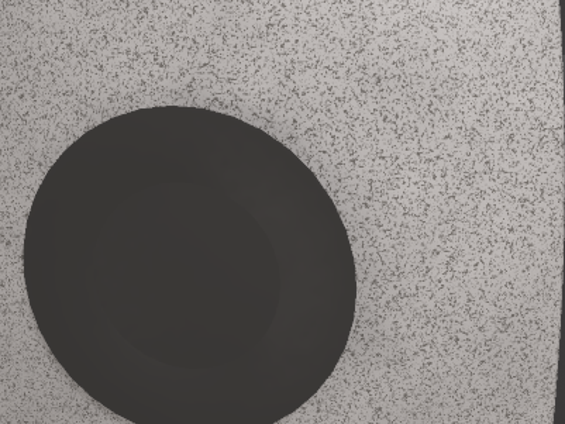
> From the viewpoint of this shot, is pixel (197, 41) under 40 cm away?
Yes.
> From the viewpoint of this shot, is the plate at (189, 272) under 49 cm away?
Yes.
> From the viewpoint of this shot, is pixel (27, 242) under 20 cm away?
No.
